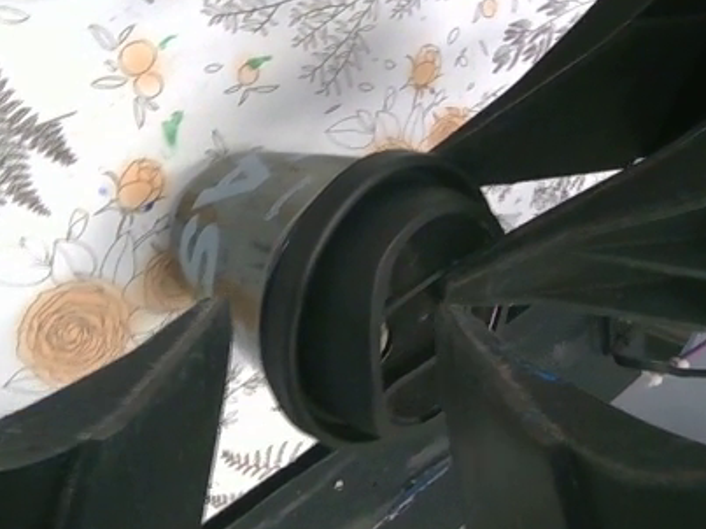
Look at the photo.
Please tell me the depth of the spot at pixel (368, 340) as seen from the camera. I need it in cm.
about 16.5 cm
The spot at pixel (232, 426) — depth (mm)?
about 301 mm
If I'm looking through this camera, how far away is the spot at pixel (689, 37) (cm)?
about 18.2 cm
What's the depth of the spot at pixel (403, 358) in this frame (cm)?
about 18.9 cm
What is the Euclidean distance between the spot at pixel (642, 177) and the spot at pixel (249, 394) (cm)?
about 19.6 cm
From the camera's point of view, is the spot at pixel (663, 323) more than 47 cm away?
no
